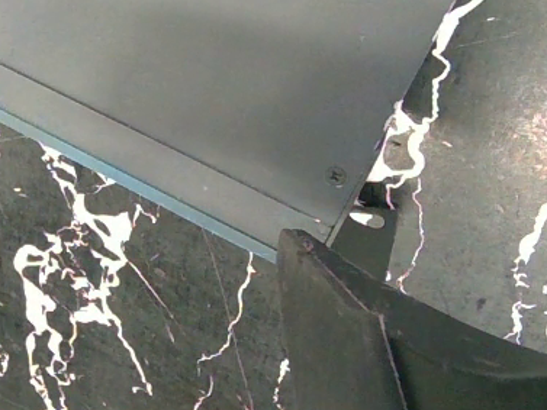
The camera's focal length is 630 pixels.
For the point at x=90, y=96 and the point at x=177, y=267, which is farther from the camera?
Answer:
point at x=177, y=267
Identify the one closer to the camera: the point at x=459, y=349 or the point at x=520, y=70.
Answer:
point at x=459, y=349
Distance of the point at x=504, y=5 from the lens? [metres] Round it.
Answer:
0.18
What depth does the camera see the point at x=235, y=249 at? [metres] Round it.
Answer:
0.24
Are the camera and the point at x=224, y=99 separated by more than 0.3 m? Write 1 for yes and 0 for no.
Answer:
0
